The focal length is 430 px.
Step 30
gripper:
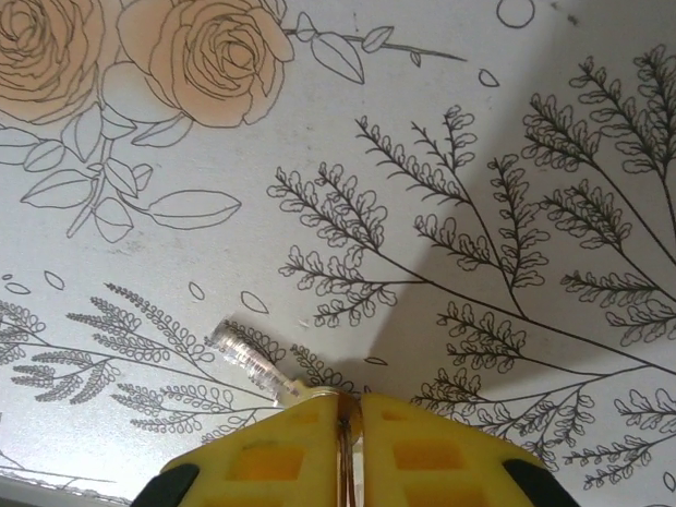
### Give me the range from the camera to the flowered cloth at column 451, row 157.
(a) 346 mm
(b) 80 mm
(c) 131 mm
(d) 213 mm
b

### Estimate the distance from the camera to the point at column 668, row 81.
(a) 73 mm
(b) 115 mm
a

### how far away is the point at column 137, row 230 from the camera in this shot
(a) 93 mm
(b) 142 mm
a

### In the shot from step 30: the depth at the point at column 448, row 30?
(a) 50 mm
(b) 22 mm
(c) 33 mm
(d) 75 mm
d

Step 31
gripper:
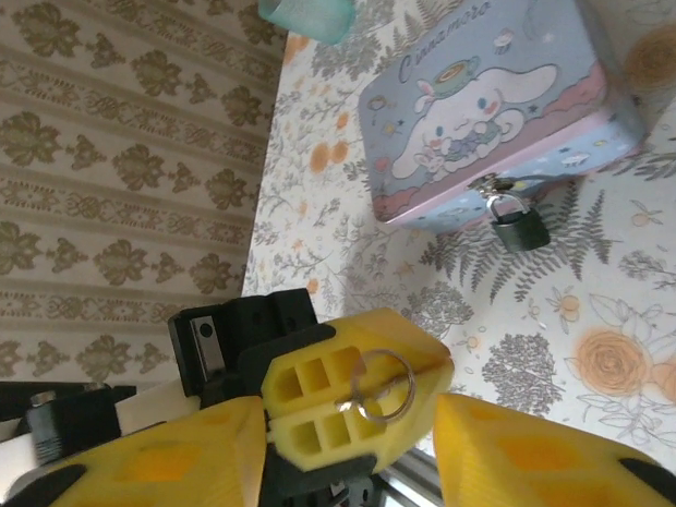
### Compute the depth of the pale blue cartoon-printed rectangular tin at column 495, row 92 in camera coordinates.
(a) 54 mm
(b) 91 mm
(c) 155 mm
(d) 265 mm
d

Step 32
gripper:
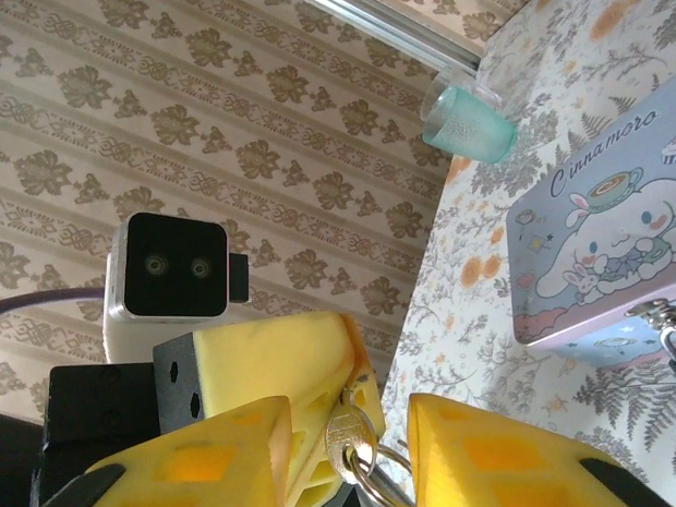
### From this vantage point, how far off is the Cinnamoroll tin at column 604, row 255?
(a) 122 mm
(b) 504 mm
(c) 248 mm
c

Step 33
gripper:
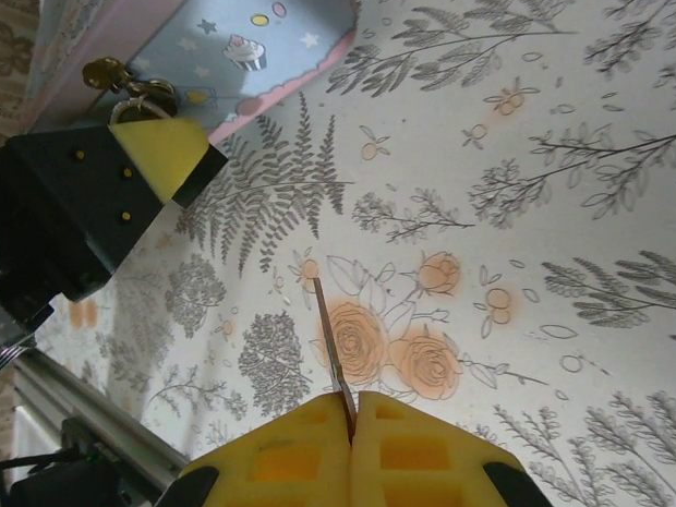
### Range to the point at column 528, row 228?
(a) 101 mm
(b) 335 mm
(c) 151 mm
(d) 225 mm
c

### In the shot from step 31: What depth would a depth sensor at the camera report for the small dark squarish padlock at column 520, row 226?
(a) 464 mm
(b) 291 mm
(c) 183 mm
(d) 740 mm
b

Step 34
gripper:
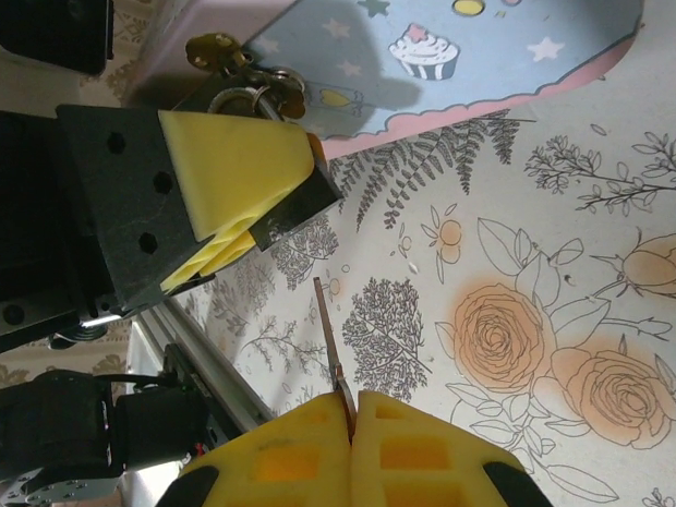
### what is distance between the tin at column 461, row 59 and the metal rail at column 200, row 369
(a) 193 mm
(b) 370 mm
b

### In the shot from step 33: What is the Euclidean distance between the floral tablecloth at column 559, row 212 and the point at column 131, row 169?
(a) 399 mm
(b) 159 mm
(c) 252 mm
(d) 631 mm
b

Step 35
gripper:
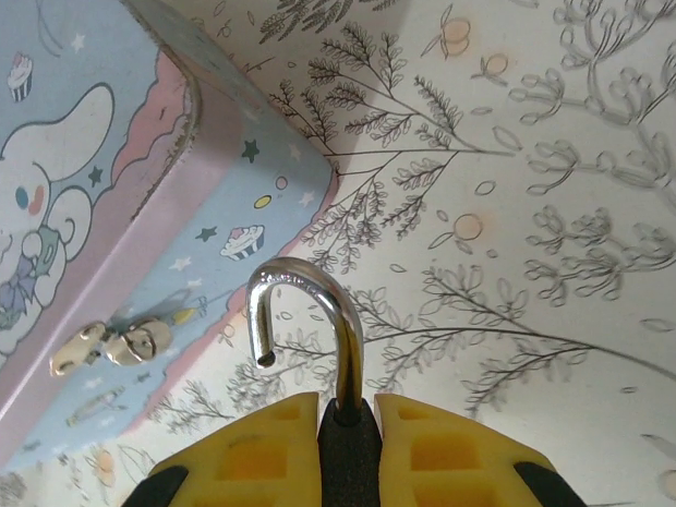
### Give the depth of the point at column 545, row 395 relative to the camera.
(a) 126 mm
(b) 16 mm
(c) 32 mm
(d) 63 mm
a

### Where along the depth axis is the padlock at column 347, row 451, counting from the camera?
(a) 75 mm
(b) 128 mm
a

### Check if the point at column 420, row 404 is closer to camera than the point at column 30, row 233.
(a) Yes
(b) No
a

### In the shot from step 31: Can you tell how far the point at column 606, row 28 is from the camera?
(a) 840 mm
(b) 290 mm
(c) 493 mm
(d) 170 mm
b

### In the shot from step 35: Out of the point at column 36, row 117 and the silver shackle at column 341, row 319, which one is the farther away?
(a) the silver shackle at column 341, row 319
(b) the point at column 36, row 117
b

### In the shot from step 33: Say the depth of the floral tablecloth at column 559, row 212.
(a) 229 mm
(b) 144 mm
b

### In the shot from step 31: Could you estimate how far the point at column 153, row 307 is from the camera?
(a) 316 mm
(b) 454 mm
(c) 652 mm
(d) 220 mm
c

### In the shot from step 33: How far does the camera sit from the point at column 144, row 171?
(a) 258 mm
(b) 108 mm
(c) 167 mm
c

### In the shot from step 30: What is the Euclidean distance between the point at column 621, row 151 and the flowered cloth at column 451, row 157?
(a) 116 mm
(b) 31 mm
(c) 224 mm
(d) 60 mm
b

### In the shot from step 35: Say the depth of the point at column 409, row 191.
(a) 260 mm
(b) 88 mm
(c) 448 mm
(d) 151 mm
d

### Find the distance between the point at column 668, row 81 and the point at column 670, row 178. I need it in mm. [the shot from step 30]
17 mm

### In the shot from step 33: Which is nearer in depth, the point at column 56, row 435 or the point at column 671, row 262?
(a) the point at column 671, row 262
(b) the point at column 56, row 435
a

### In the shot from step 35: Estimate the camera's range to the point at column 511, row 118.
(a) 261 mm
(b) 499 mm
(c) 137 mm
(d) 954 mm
c

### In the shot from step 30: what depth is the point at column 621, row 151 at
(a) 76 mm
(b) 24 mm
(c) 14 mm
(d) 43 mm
a

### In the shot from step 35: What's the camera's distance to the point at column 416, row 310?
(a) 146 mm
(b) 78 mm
a

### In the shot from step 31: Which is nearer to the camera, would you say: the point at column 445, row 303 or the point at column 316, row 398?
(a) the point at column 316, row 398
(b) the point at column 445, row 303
a

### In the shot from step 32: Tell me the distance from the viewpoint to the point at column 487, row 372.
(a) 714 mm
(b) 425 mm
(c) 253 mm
b

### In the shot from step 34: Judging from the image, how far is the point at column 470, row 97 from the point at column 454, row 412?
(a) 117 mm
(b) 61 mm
a

